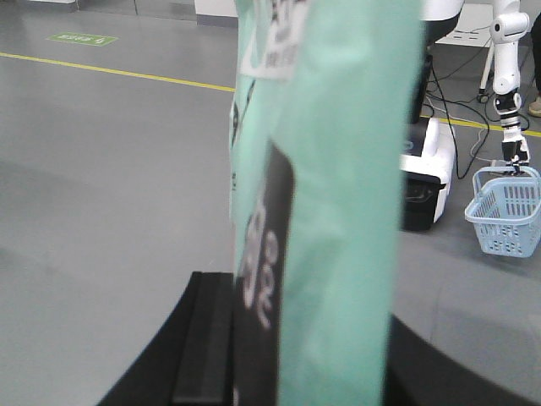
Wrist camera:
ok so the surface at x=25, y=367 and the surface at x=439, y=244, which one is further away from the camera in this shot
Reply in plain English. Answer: Checking the surface at x=25, y=367 against the surface at x=439, y=244, the farther from the camera turns out to be the surface at x=439, y=244.
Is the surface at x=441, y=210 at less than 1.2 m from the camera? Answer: nope
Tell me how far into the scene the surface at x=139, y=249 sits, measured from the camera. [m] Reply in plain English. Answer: In this image, the depth of the surface at x=139, y=249 is roughly 1.67 m.
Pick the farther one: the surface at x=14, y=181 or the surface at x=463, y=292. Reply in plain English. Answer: Comparing the surface at x=463, y=292 and the surface at x=14, y=181, the more distant object is the surface at x=14, y=181.
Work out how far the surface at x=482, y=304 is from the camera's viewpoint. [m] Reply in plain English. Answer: The scene depth at the surface at x=482, y=304 is 1.41 m.
